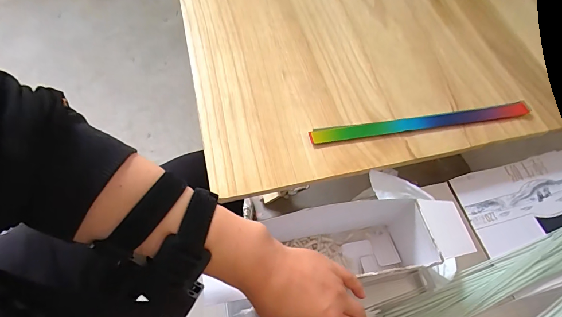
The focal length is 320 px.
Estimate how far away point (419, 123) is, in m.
0.492
